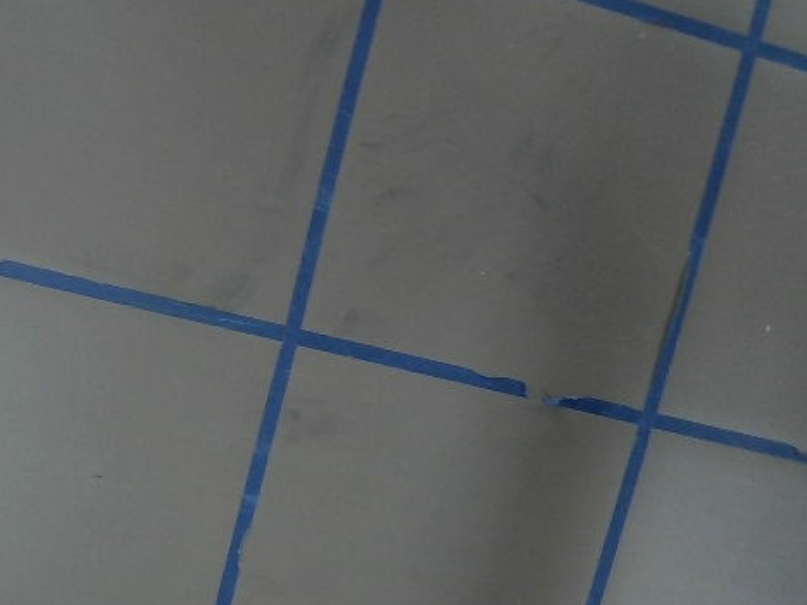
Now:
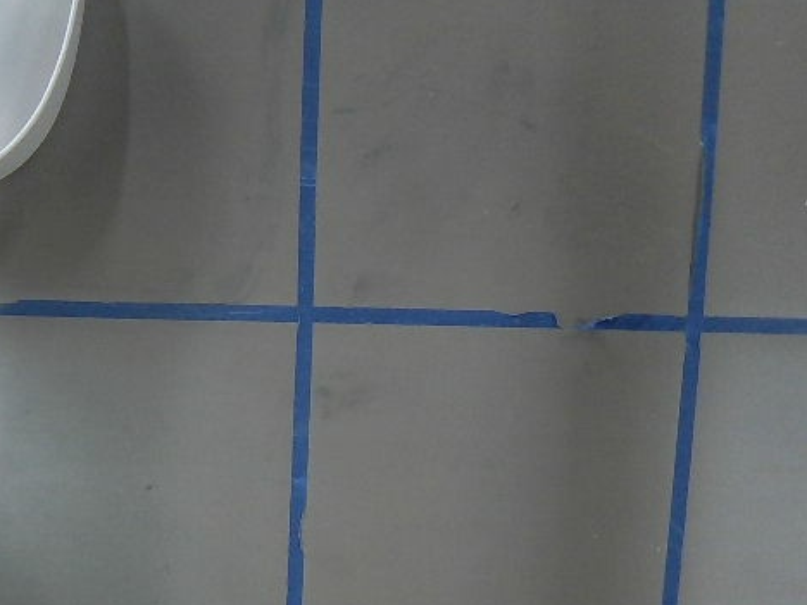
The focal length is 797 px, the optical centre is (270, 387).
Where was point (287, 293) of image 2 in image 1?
[278, 311]
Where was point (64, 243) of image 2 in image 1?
[64, 212]
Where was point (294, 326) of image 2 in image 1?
[278, 345]
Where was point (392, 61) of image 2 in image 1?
[426, 109]
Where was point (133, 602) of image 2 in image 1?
[57, 589]
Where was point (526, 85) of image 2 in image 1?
[544, 162]
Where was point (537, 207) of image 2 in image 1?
[530, 280]
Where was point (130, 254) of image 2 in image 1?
[129, 238]
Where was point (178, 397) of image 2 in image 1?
[148, 391]
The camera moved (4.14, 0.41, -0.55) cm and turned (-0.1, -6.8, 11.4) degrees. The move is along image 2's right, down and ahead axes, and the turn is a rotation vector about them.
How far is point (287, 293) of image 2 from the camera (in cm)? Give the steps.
Same point in image 1: (278, 311)
Lens distortion: small
With the camera's turn undone = (278, 311) rotated by (0.1, 6.8, -11.4) degrees = (357, 300)
Disparity in x = 357 - 287 = 70 px
Pixels from centre = 357 - 270 = 87 px
Depth = (focal length · move right - pixels from centre · move ahead) / disparity = (797 · 4.14 - 87 · (-0.55)) / 70 = (3299.58 - (-47.85)) / 70 = 3347.43 / 70 = 47.8 cm
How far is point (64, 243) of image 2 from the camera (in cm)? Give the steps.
Same point in image 1: (64, 212)
Lens distortion: small
With the camera's turn undone = (64, 212) rotated by (0.1, 6.8, -11.4) degrees = (132, 249)
Disparity in x = 132 - 64 = 68 px
Pixels from centre = 132 - 270 = -138 px
Depth = (focal length · move right - pixels from centre · move ahead) / disparity = (797 · 4.14 - (-138) · (-0.55)) / 68 = (3299.58 - 75.9) / 68 = 3223.68 / 68 = 47.4 cm
